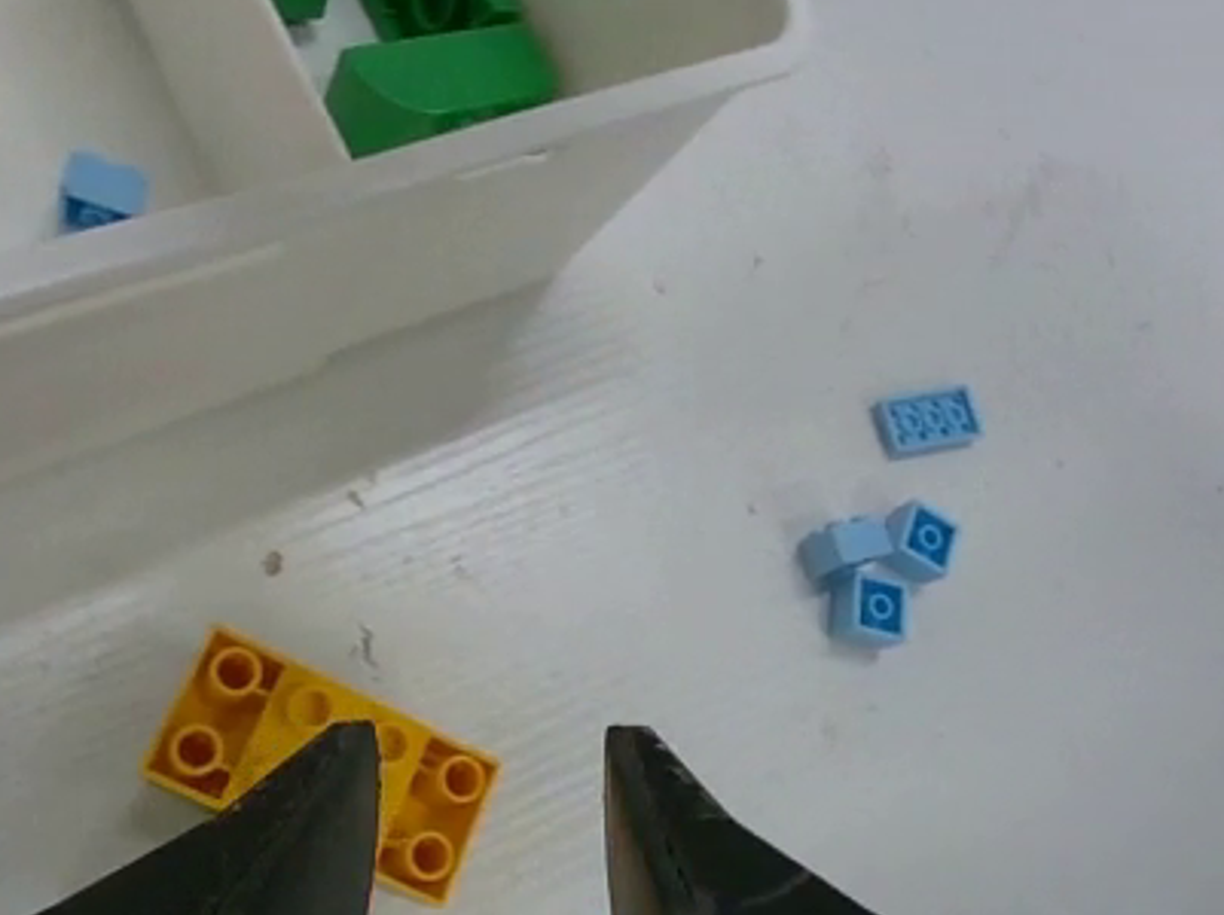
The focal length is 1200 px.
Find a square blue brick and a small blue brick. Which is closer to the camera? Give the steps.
Square blue brick: at (102, 190), depth ≈ 24.5 cm
Small blue brick: at (923, 422), depth ≈ 33.2 cm
Compare the depths: 24.5 < 33.2
Answer: square blue brick
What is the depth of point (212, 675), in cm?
21.8
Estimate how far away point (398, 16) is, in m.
0.29
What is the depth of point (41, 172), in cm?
25.8
